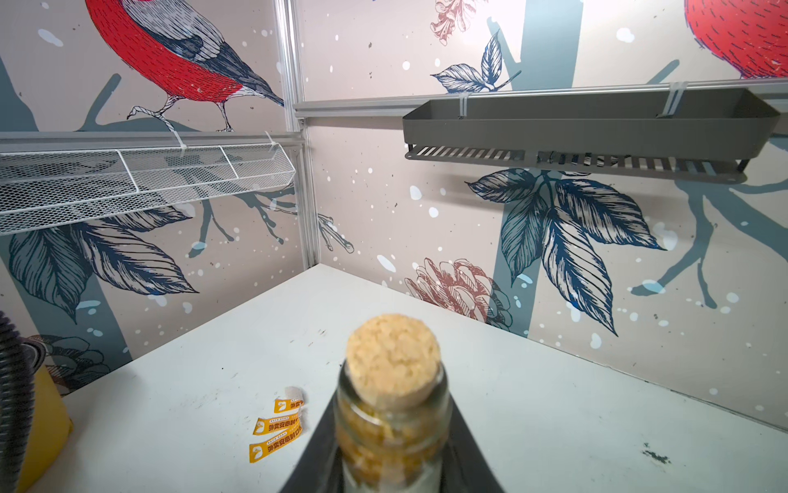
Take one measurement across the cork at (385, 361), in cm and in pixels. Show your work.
Actual span: about 2.2 cm
Endpoints: (346, 361), (440, 361)
Span in the image = 440 - 346 = 94 px
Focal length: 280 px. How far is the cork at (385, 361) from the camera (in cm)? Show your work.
Distance from the camera = focal length * actual span / span in the image = 280 * 2.2 / 94 = 6.6 cm
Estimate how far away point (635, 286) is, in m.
0.473
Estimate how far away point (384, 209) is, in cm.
71.2
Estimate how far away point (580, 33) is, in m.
0.425
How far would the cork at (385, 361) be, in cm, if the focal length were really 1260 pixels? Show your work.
Distance from the camera = focal length * actual span / span in the image = 1260 * 2.2 / 94 = 29.5 cm
